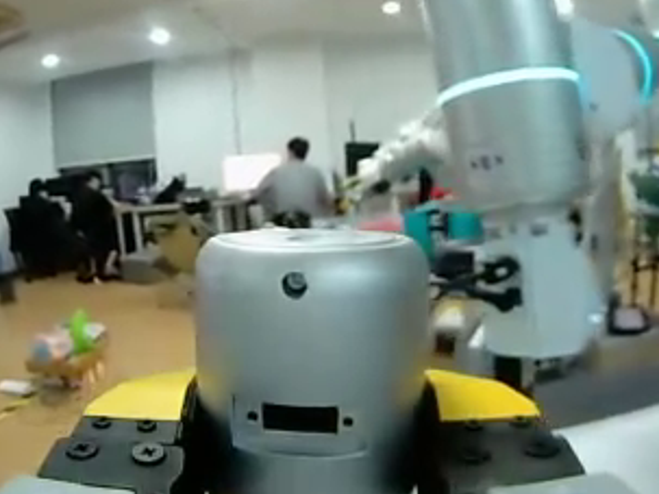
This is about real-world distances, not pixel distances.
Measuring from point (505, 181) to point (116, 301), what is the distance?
408.1cm

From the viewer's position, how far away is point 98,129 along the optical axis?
4736 mm

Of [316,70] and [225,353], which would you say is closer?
[225,353]

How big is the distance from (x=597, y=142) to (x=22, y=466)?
6.844 ft

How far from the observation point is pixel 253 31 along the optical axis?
437.4cm

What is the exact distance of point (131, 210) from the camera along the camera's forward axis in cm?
467.2

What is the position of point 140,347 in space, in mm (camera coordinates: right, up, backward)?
(-1208, -679, -2769)

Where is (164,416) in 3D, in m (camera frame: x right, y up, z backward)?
(-0.032, -0.035, -0.084)

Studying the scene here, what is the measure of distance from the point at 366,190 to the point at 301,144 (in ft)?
7.82

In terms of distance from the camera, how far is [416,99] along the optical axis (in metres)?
4.61

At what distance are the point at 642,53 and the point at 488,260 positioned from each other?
0.39 meters

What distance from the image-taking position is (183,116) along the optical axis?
473.7 cm

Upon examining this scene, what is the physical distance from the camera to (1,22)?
2.95 metres

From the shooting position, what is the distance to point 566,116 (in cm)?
24.2

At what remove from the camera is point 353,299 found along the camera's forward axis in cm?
7.8

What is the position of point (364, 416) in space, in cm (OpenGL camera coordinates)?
(0.6, -3.1, -7.9)

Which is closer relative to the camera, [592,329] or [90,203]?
[592,329]

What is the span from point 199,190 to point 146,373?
2779mm

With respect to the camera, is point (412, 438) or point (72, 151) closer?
point (412, 438)

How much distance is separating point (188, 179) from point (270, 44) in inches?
68.22

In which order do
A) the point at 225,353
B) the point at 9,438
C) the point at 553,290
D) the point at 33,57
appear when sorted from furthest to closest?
the point at 33,57 > the point at 9,438 > the point at 553,290 > the point at 225,353

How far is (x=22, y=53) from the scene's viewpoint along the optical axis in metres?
3.72

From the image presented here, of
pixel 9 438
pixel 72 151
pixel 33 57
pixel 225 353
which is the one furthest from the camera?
pixel 72 151
